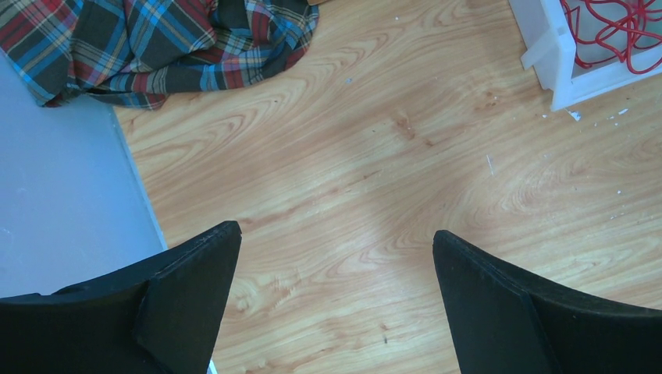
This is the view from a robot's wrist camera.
Give the horizontal offset in the image from the fingertips to the white bin at (578, 83).
right by 21.0 centimeters
I need to line up with the plaid cloth at (125, 51). How far sideways?
left by 24.1 centimeters
Would a 9 centimeters advance of the TCP along its approach vector fall short of the white bin at (578, 83)? Write 1 for yes and 0 for no.
1
